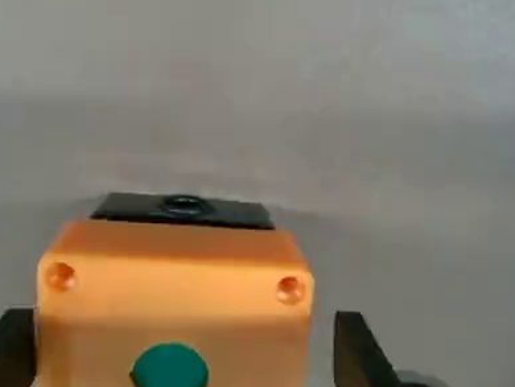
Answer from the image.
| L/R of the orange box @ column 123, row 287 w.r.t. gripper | left |
